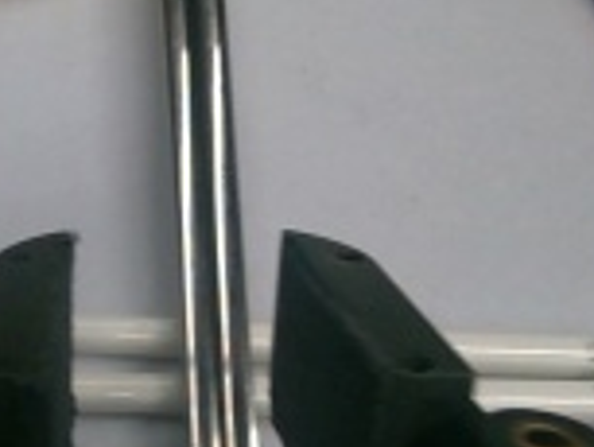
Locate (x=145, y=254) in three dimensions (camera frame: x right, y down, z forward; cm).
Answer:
(-2.9, 0.6, 16.2)

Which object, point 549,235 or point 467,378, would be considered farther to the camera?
point 549,235

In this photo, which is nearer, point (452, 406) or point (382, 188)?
point (452, 406)

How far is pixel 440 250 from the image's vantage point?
185 millimetres

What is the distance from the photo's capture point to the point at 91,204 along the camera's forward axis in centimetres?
16.4

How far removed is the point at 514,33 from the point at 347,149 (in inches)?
2.64

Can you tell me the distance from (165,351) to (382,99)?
0.09m

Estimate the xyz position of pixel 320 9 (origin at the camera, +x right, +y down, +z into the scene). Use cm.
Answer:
(0.5, -5.3, 21.8)

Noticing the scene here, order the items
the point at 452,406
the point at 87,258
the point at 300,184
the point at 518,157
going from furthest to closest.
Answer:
the point at 518,157 → the point at 300,184 → the point at 87,258 → the point at 452,406

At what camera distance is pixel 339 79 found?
20.5 cm

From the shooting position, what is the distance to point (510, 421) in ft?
0.25

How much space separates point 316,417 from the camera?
8.8 cm

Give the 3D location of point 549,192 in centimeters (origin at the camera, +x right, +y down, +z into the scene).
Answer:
(5.3, -0.7, 20.3)

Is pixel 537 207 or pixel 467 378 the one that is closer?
pixel 467 378

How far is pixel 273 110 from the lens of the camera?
0.635 ft

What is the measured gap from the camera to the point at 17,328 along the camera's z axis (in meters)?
0.08

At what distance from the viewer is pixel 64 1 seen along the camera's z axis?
194 millimetres

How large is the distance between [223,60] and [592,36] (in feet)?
0.34

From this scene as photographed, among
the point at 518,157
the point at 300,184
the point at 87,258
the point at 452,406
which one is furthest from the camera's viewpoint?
the point at 518,157

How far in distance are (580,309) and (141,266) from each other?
0.09 m

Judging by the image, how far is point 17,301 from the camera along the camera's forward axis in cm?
8.4

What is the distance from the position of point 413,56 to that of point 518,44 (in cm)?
3.1

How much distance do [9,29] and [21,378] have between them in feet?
0.44
